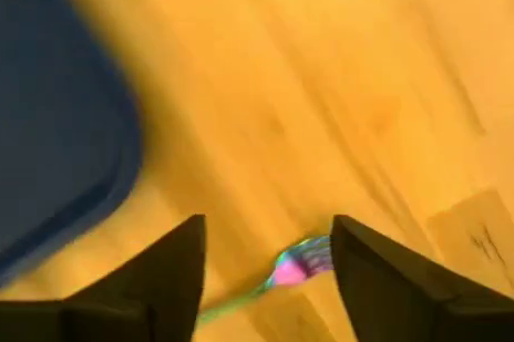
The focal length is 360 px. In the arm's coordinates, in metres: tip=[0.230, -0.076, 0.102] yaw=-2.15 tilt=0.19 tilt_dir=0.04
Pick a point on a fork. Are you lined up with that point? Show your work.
Fork: at (304, 260)
Where the gripper would land: (273, 163)
Gap right in the picture ≈ 0.021 m
Gap up in the picture ≈ -0.064 m
Picture right, in the arm's axes = (cos(yaw), sin(yaw)) = (cos(-2.15), sin(-2.15)) = (-0.547, -0.837)
Picture up, in the arm's axes = (-sin(yaw), cos(yaw)) = (0.837, -0.547)
Move = gap right · picture right + gap up · picture up = 0.021 · (-0.547, -0.837) + (-0.064) · (0.837, -0.547) = (-0.065, 0.017) m
Target = tip + move = (0.230, -0.076) + (-0.065, 0.017) = (0.165, -0.059) m
Length of the move = √((-0.065)² + 0.017²) = 0.067 m
Lined up (within 0.02 m)? 0.067 ≥ 0.02, so no
